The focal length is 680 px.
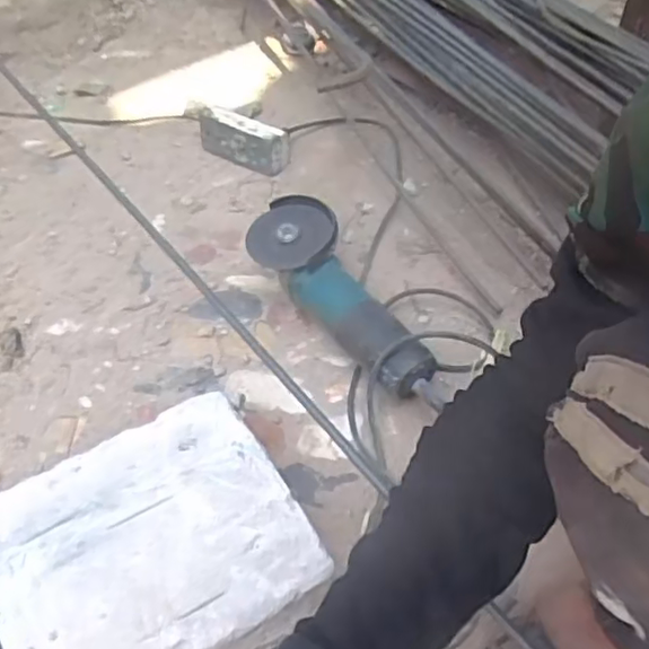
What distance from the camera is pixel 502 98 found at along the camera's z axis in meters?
0.847

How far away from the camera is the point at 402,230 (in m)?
0.866

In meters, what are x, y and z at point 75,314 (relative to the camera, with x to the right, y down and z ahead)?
(-0.299, -0.013, 0.819)

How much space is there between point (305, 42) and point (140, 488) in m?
0.888

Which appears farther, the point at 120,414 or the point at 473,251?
the point at 473,251

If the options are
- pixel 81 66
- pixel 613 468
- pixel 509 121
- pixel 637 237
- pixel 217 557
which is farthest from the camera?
pixel 81 66

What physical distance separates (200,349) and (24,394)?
0.193m

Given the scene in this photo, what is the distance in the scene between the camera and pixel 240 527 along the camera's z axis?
1.734 feet

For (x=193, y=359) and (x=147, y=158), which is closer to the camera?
(x=193, y=359)

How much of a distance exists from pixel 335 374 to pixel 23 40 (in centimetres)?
95.1

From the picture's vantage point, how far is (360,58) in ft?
2.858

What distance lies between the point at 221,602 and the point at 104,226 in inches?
22.47

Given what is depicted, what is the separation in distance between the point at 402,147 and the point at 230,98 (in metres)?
0.289

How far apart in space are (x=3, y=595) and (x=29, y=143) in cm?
75.1

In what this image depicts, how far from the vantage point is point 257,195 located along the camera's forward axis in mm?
938

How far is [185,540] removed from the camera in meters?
0.525

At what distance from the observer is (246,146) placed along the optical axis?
94.2 cm

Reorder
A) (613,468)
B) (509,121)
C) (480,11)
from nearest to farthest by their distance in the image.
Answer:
(613,468) < (509,121) < (480,11)

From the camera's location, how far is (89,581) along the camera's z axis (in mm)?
509

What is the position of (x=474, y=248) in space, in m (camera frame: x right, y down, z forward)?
(0.190, -0.097, 0.848)

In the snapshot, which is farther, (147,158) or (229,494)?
(147,158)

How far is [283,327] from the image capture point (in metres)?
0.786

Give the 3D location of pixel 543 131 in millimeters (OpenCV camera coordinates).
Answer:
(270, -238, 816)
